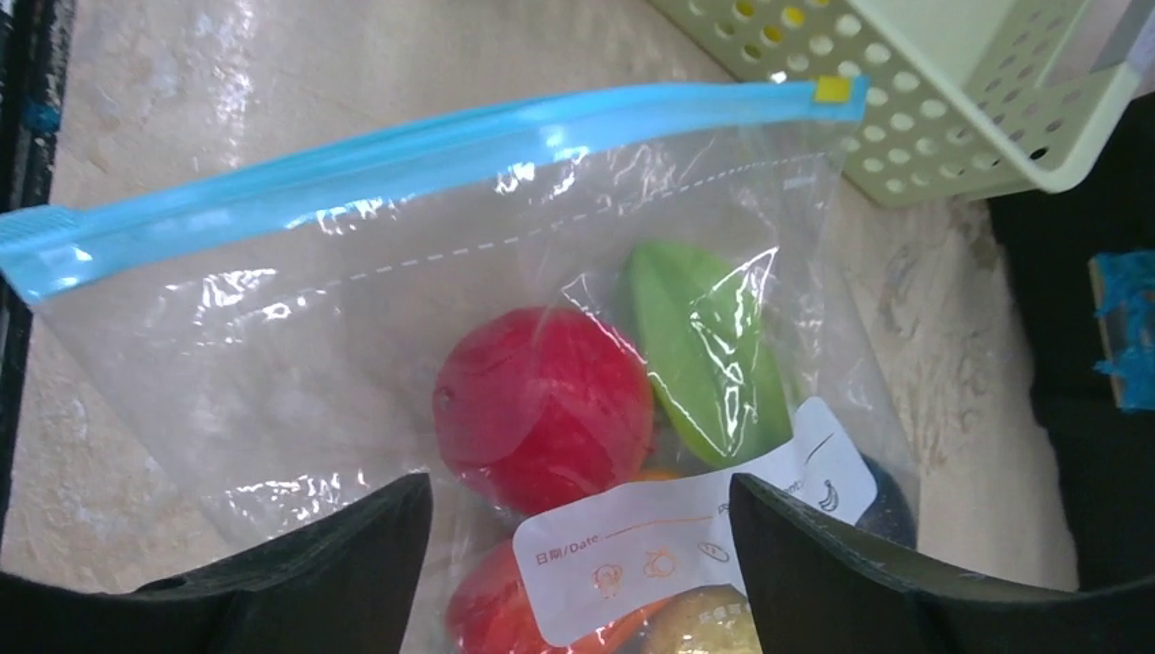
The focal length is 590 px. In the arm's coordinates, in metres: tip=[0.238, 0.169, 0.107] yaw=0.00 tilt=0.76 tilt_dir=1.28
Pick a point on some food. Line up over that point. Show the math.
Food: pixel (542, 395)
Going straight down, the gripper lands at: (553, 455)
Offset right in the image ≈ -0.002 m
Offset up in the image ≈ 0.018 m
Image right, in the arm's axes = (cos(yaw), sin(yaw)) = (cos(0.00), sin(0.00)) = (1.000, 0.000)
Image up, in the arm's axes = (-sin(yaw), cos(yaw)) = (0.000, 1.000)
Move = offset right · image right + offset up · image up = -0.002 · (1.000, 0.000) + 0.018 · (0.000, 1.000) = (-0.002, 0.018) m
Goal = tip + move = (0.238, 0.169) + (-0.002, 0.018) = (0.236, 0.187) m
Distance to move = √((-0.002)² + 0.018²) = 0.018 m
Lined up before the move (within 0.02 m)? 0.018 < 0.02, so yes
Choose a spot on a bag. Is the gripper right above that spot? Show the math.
Bag: pixel (375, 299)
Going straight down, the gripper lands at: (553, 455)
Offset right in the image ≈ -0.055 m
Offset up in the image ≈ 0.049 m
Image right, in the arm's axes = (cos(yaw), sin(yaw)) = (cos(0.00), sin(0.00)) = (1.000, 0.000)
Image up, in the arm's axes = (-sin(yaw), cos(yaw)) = (0.000, 1.000)
Move = offset right · image right + offset up · image up = -0.055 · (1.000, 0.000) + 0.049 · (0.000, 1.000) = (-0.055, 0.049) m
Goal = tip + move = (0.238, 0.169) + (-0.055, 0.049) = (0.183, 0.218) m
Distance to move = √((-0.055)² + 0.049²) = 0.074 m
Lined up (within 0.02 m)? 0.074 ≥ 0.02, so no
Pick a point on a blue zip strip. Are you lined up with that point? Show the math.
Blue zip strip: pixel (66, 248)
Going straight down, the gripper lands at: (553, 455)
Offset right in the image ≈ -0.101 m
Offset up in the image ≈ 0.054 m
Image right, in the arm's axes = (cos(yaw), sin(yaw)) = (cos(0.00), sin(0.00)) = (1.000, 0.000)
Image up, in the arm's axes = (-sin(yaw), cos(yaw)) = (0.000, 1.000)
Move = offset right · image right + offset up · image up = -0.101 · (1.000, 0.000) + 0.054 · (0.000, 1.000) = (-0.101, 0.054) m
Goal = tip + move = (0.238, 0.169) + (-0.101, 0.054) = (0.137, 0.223) m
Distance to move = √((-0.101)² + 0.054²) = 0.115 m
Lined up (within 0.02 m)? 0.115 ≥ 0.02, so no
